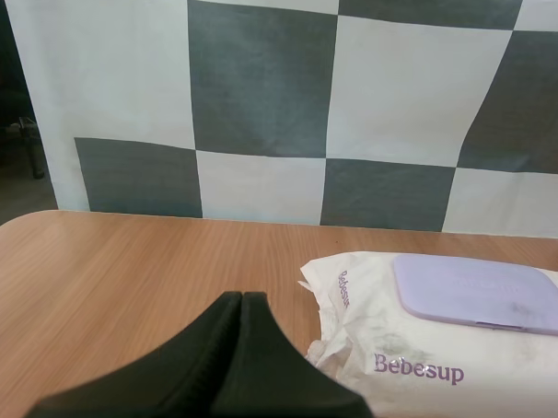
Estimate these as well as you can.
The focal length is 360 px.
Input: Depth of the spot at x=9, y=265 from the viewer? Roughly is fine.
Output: ~15 in
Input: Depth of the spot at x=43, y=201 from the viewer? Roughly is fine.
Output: ~74 in
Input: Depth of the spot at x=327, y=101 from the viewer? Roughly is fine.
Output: ~16 in
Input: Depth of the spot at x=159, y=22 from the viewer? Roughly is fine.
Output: ~14 in
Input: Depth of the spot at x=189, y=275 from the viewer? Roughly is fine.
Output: ~14 in
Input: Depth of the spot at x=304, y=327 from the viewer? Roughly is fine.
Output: ~12 in
